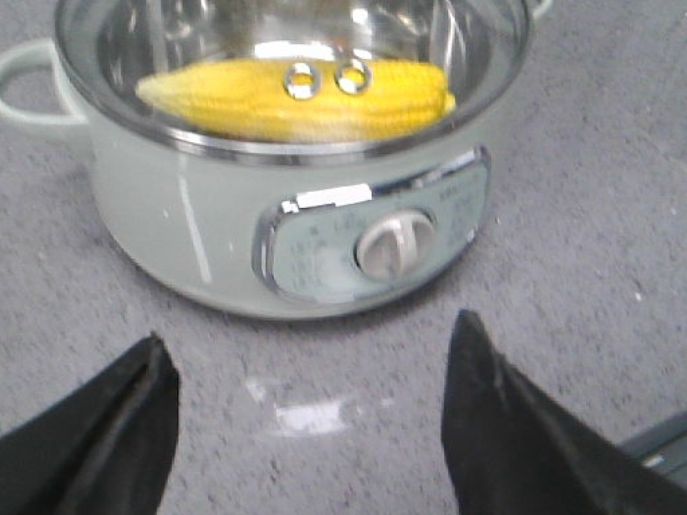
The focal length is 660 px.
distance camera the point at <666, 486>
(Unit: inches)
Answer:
3.0
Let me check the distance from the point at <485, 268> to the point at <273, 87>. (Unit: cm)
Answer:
16.6
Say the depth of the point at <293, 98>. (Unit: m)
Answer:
0.359
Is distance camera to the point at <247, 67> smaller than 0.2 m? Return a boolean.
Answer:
False
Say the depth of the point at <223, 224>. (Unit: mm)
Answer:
291
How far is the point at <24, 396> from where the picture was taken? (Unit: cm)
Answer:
33.9
